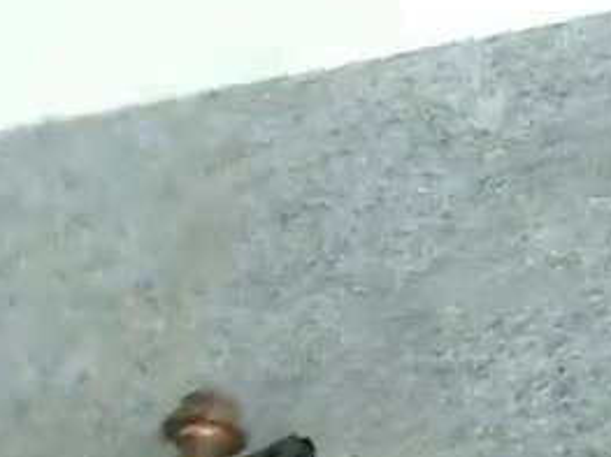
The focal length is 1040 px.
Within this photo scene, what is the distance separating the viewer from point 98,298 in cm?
31.1

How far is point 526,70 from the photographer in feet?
1.061

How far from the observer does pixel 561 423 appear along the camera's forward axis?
0.232m

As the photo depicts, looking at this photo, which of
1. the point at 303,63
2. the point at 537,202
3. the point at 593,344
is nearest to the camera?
the point at 593,344

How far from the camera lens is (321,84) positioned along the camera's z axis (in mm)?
350

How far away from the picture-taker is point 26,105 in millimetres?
383

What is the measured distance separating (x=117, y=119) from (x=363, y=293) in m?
0.137

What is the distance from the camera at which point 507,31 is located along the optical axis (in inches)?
13.33

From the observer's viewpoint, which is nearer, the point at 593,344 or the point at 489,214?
the point at 593,344

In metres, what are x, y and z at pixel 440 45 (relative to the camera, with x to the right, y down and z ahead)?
(0.044, -0.060, 0.345)

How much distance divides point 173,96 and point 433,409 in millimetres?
173

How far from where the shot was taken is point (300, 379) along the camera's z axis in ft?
0.872

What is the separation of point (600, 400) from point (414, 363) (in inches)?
1.87

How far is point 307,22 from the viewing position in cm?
34.6

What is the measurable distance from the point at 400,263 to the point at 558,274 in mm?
44

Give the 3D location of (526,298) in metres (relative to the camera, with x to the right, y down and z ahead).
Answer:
(0.056, 0.018, 0.261)

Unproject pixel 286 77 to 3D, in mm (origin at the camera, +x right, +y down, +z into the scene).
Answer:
(-6, -51, 361)

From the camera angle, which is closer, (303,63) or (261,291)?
(261,291)

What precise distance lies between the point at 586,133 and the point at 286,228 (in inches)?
3.57

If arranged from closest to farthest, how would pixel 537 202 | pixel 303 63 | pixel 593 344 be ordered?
pixel 593 344 < pixel 537 202 < pixel 303 63

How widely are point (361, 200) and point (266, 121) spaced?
0.057m

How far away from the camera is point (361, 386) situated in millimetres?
258
